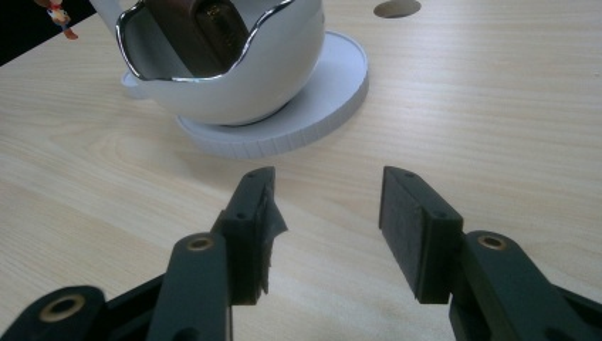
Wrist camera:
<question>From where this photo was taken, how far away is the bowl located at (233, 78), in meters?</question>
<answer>0.167 metres.</answer>
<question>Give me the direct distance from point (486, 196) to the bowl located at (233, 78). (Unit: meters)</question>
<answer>0.152 metres.</answer>
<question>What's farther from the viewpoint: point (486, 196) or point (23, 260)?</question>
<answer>Point (23, 260).</answer>
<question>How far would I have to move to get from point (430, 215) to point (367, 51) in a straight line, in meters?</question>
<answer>0.250 metres.</answer>
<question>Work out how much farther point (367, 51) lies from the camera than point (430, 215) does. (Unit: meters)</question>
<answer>0.216 metres.</answer>
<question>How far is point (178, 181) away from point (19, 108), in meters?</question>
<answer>0.292 metres.</answer>
